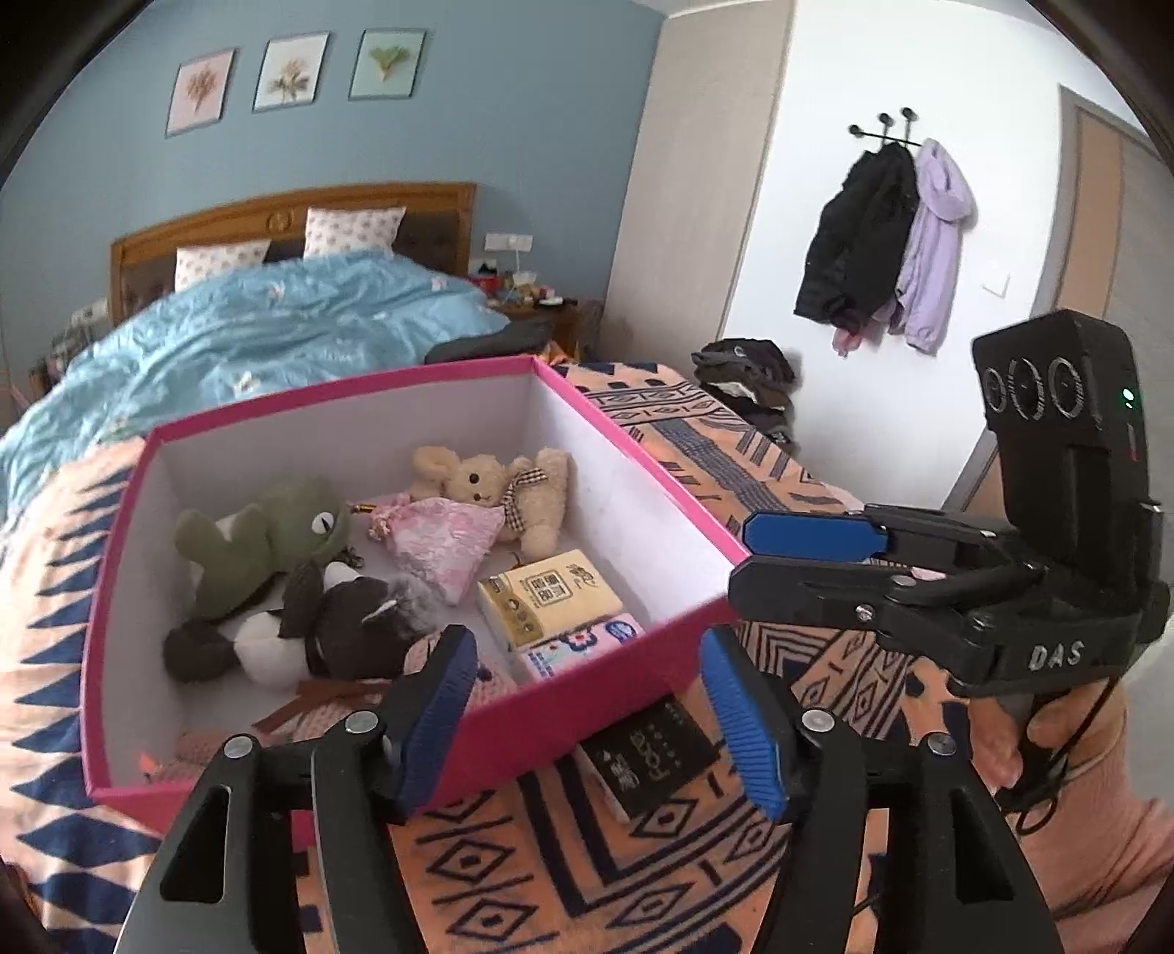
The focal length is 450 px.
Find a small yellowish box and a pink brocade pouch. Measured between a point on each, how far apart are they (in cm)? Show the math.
Small yellowish box: at (560, 594), depth ≈ 26.0 cm
Pink brocade pouch: at (442, 541), depth ≈ 26.2 cm
Difference across the image ≈ 7.8 cm
Depth difference = 26.2 - 26.0 = 0.2 cm
Straight-line distance = sqrt(difference across the image^2 + depth difference^2) = sqrt(7.8^2 + 0.2^2) = 7.8 cm
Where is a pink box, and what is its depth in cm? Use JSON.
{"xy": [637, 525], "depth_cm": 26.4}
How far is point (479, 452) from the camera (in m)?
0.351
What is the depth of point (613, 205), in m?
1.999
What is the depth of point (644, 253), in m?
2.009
